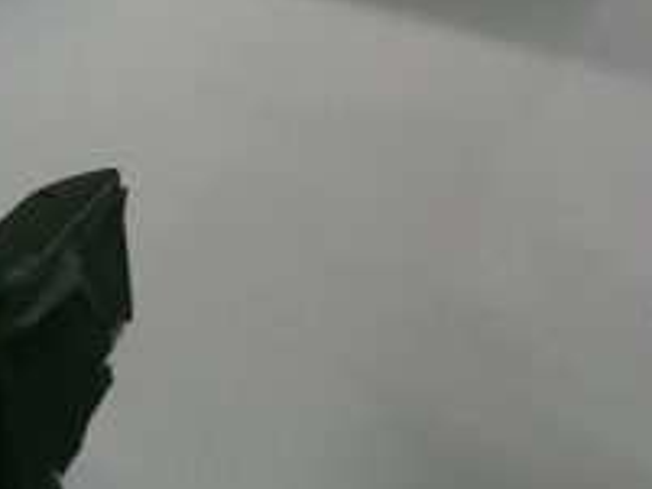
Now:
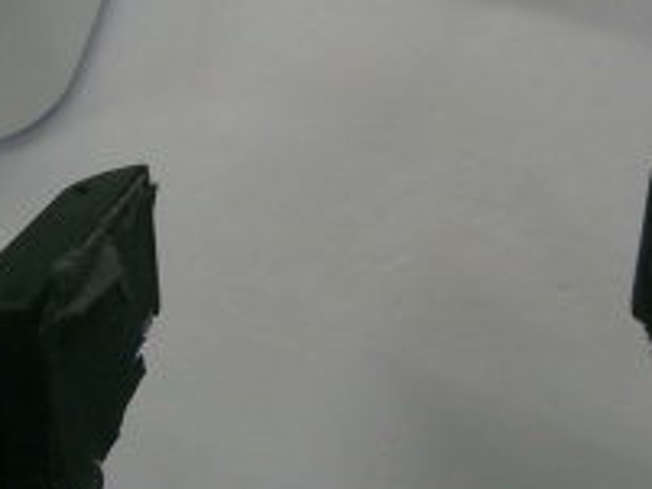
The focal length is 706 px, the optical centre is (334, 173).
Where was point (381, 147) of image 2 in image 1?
[463, 211]
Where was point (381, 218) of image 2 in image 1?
[468, 286]
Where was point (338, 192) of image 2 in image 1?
[422, 258]
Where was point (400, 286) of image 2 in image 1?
[493, 360]
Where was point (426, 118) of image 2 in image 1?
[507, 181]
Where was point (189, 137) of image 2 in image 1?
[264, 196]
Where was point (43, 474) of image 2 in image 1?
on the gripper
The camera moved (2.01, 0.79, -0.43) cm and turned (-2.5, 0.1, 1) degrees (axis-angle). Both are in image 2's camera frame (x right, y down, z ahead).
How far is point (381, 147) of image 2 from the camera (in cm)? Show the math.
Same point in image 1: (463, 211)
Lens distortion: small
Corrected for the turn = (463, 211) rotated by (2.5, -0.1, -1) degrees = (462, 178)
Parallax in x = 462 − 381 = 81 px
Pixels from centre = 462 − 334 = 128 px
Depth = (focal length × move right − pixels from centre × move ahead) ÷ parallax = (706 × 2.01 − 128 × (-0.43)) ÷ 81 = (1419.06 − (-55.04)) ÷ 81 = 1474.1 ÷ 81 = 18.2 cm
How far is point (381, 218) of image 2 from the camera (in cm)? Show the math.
Same point in image 1: (468, 286)
Lens distortion: small
Corrected for the turn = (468, 286) rotated by (2.5, -0.1, -1) degrees = (468, 252)
Parallax in x = 468 − 381 = 87 px
Pixels from centre = 468 − 334 = 134 px
Depth = (focal length × move right − pixels from centre × move ahead) ÷ parallax = (706 × 2.01 − 134 × (-0.43)) ÷ 87 = (1419.06 − (-57.62)) ÷ 87 = 1476.68 ÷ 87 = 17.0 cm
